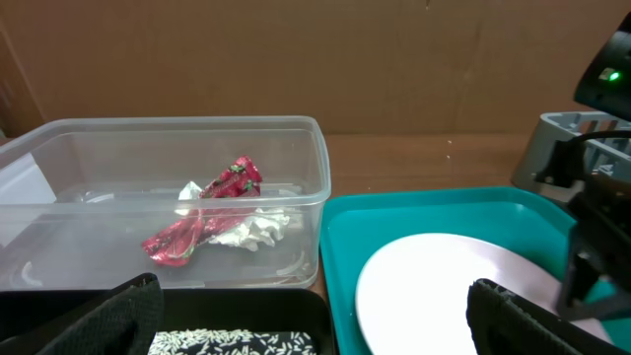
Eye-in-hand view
The lateral correction needed for the white plate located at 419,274 is to the right.
With respect to the fingers, the red wrapper located at 170,247 is located on the left.
The red wrapper located at 170,247 lies ahead of the gripper tips, along the gripper axis, by 0.146 m.
In the gripper's forward direction, the gap from the tips to the white plate measures 0.160 m.
